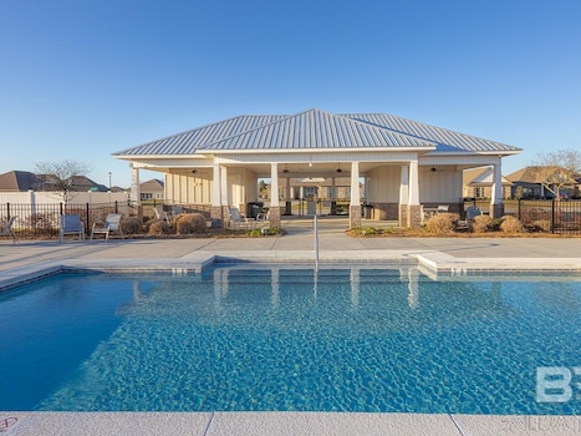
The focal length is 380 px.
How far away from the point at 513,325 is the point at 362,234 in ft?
27.9

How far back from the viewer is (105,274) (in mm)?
9115

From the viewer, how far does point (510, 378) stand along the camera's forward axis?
13.6ft

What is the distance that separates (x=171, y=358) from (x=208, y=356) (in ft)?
1.53

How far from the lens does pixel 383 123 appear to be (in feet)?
71.5

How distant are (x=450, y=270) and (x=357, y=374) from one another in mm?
5220

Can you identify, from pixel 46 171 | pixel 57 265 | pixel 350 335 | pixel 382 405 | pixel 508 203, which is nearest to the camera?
pixel 382 405

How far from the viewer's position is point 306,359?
15.6 ft

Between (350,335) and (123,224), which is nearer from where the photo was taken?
(350,335)

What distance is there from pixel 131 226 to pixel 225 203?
3953 mm

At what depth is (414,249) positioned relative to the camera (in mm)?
10970

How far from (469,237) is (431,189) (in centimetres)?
729

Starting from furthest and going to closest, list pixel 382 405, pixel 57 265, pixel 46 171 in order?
pixel 46 171 > pixel 57 265 > pixel 382 405

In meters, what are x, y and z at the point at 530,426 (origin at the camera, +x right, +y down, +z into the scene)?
(1.76, 1.52, 2.77)

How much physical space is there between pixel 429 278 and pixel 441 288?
2.44 ft

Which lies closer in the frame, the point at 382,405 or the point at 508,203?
the point at 382,405

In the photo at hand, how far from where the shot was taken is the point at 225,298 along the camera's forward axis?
24.5 ft

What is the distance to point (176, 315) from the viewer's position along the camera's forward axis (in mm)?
6448

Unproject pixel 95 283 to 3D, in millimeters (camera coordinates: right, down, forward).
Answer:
(-4274, 1426, 8490)

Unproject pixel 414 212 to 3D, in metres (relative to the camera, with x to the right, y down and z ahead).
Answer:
(5.15, -0.24, 15.62)

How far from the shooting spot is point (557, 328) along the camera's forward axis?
555 centimetres

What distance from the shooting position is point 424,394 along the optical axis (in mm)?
3897

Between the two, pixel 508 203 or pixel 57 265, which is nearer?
pixel 57 265
